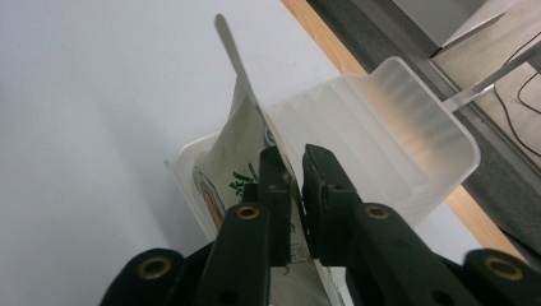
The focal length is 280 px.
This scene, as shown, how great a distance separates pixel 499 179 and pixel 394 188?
1.458 metres

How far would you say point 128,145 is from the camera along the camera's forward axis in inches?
10.34

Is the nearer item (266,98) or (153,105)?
(153,105)

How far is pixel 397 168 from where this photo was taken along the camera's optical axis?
0.844 ft

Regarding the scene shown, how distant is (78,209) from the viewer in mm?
231

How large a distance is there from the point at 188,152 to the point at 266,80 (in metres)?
0.160

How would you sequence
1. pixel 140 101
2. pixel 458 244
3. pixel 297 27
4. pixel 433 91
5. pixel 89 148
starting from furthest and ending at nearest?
pixel 433 91
pixel 297 27
pixel 458 244
pixel 140 101
pixel 89 148

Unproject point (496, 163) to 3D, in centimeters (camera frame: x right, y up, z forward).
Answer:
(111.6, -5.5, 135.3)

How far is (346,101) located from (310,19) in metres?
0.224

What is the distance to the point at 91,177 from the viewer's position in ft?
0.798

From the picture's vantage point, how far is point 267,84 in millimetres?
334

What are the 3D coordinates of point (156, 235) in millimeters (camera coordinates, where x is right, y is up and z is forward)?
(-97, -71, 236)

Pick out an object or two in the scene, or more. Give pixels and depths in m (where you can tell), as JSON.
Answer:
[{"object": "pouch", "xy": [231, 167]}, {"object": "tub", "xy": [410, 107], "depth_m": 0.271}]

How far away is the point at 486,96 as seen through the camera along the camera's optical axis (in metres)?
1.546

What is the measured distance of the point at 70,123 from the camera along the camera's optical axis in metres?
0.259

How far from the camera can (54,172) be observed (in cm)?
23.8

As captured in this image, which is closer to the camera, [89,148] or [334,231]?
[334,231]

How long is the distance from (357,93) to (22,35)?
13.74 inches
